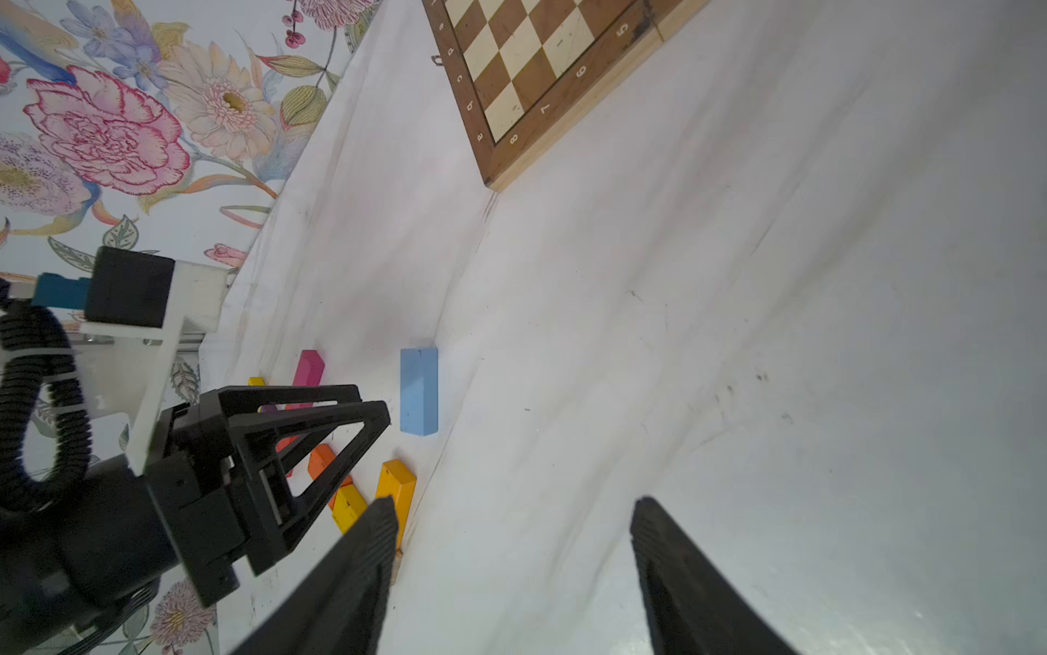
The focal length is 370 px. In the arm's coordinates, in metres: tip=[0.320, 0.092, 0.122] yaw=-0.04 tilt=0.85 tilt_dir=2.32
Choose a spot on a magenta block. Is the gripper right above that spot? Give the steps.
Magenta block: pixel (309, 369)
Where the gripper would land: (655, 442)
Offset right in the image: about -0.350 m
Offset up in the image: about 0.024 m
Image right, in the arm's axes = (cos(yaw), sin(yaw)) = (cos(-0.04), sin(-0.04)) = (0.999, -0.040)
Image up, in the arm's axes = (-sin(yaw), cos(yaw)) = (0.040, 0.999)
Move = offset right * image right + offset up * image up = -0.350 * (0.999, -0.040) + 0.024 * (0.040, 0.999) = (-0.349, 0.038) m
Target = tip + move = (0.320, 0.092) + (-0.349, 0.038) = (-0.029, 0.130) m
Length of the move = sqrt((-0.349)^2 + 0.038^2) = 0.351 m
Lined up (within 0.02 m)? 0.351 >= 0.02, so no
